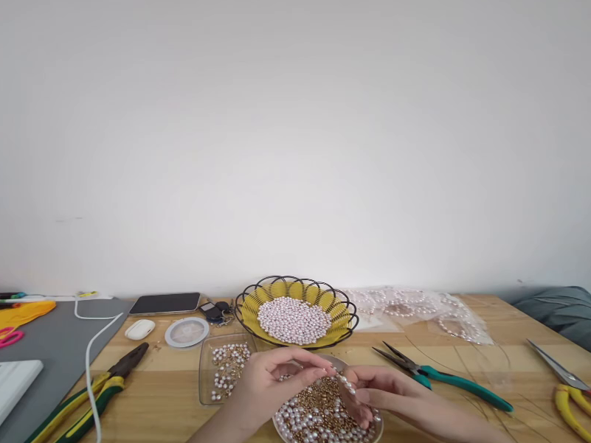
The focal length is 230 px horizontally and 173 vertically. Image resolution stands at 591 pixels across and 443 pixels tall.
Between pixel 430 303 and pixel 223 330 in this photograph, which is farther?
pixel 430 303

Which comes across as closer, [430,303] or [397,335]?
[397,335]

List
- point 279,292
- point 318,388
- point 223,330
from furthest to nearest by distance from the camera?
1. point 279,292
2. point 223,330
3. point 318,388

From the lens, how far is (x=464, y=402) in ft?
1.077

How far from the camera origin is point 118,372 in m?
0.278

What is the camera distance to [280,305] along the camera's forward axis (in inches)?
18.27

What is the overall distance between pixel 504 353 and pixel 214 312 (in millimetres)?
503

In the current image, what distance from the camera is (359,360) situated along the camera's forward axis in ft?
1.191

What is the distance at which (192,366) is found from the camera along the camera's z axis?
31.7 cm

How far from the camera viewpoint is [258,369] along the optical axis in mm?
227

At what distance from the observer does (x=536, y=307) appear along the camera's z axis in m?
0.562

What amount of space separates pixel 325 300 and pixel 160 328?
13.46 inches

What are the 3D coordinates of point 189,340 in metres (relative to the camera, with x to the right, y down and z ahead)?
(-0.192, 0.291, 0.364)

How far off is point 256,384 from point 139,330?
289 millimetres

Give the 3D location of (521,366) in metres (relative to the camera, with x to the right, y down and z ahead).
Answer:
(0.338, 0.297, 0.401)

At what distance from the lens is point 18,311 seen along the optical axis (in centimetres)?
36.6

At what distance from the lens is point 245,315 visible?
1.288ft

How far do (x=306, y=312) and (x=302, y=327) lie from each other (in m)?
0.047

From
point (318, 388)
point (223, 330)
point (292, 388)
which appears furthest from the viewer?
point (223, 330)

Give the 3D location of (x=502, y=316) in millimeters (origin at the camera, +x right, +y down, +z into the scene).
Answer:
(399, 254, 525)

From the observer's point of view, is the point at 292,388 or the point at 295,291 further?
the point at 295,291

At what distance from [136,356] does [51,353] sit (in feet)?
0.519

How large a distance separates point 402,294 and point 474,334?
129 millimetres
